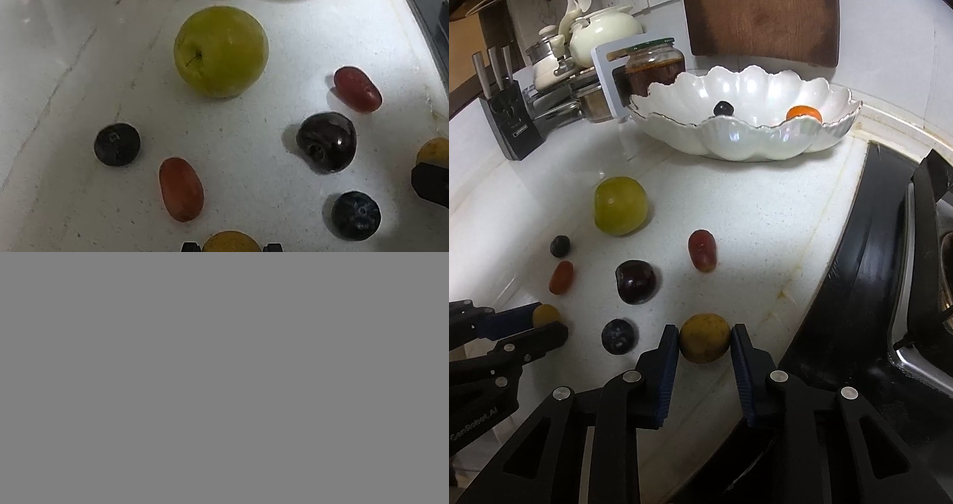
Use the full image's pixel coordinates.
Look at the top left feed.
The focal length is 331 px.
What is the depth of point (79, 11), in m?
0.22
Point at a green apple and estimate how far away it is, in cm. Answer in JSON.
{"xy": [220, 51], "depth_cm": 14.6}
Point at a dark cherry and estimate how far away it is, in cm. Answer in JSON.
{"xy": [326, 143], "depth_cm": 14.3}
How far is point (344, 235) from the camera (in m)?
0.14
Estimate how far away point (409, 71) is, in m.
0.20
